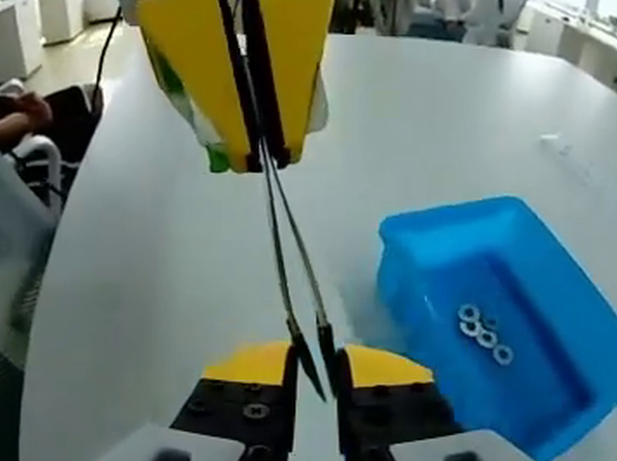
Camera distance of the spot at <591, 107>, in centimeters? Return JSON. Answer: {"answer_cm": 55}
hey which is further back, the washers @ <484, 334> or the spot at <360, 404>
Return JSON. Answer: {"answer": "washers @ <484, 334>"}
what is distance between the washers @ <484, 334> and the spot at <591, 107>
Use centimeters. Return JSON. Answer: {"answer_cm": 65}
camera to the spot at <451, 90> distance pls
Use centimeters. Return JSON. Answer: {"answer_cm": 51}
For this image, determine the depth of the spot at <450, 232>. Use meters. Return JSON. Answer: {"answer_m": 0.24}
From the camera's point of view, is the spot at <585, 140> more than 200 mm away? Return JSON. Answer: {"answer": true}
